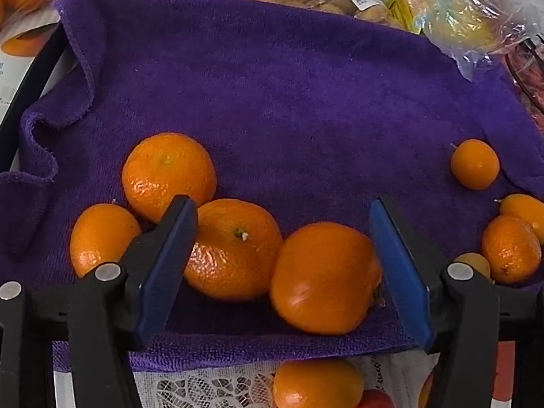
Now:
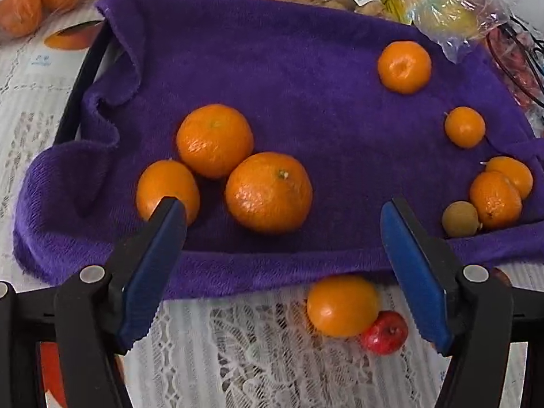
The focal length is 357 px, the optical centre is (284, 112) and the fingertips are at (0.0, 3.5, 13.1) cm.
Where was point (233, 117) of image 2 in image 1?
[190, 151]
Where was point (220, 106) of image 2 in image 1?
[177, 135]
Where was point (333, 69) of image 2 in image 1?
[326, 84]
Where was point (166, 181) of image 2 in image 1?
[102, 231]
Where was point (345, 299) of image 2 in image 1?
[321, 386]
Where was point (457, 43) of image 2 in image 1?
[475, 57]
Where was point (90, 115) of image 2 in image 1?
[25, 140]
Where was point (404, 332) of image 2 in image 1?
out of view
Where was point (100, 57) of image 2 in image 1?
[51, 67]
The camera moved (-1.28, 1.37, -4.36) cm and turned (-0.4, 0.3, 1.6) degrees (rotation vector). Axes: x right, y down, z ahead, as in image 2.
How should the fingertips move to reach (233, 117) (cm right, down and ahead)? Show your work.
In image 1: (190, 151)
Lens distortion: small
With the camera's turn undone = (190, 151) rotated by (0.4, -0.3, -1.6) degrees = (189, 151)
Shift in x = 189 - 233 = -44 px
Pixels from centre = 189 - 284 = -95 px
Depth = (focal length × move right - pixels from centre × move ahead) / shift = (357 × (-1.28) - (-95) × (-4.36)) / (-44) = (-456.96 - 414.2) / (-44) = -871.16 / (-44) = 19.8 cm
Right of the camera = (x - centre x) × depth / focal length = (233 - 284) × 19.8 / 357 = -2.8 cm
Down from the camera = (y - centre y) × depth / focal length = (117 - 112) × 19.8 / 357 = 0.3 cm
From the fingertips = (right, down, depth) - fingertips = (-2.8, 0.3, 19.8) - (0.0, 3.5, 13.1) = (-2.8, -3.2, 6.7) cm
If I closed now, would that point be between the fingertips? no
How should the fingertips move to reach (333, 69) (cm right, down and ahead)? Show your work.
In image 1: (326, 84)
Lens distortion: too large to triangulate
Depth ≈ 28.7 cm
Right of the camera = (x - centre x) × depth / focal length = (333 - 284) × 28.7 / 357 = 3.9 cm
Down from the camera = (y - centre y) × depth / focal length = (69 - 112) × 28.7 / 357 = -3.5 cm
From the fingertips = (right, down, depth) - fingertips = (3.9, -3.5, 28.7) - (0.0, 3.5, 13.1) = (3.9, -7.0, 15.6) cm
If I closed now, would that point be between the fingertips? no
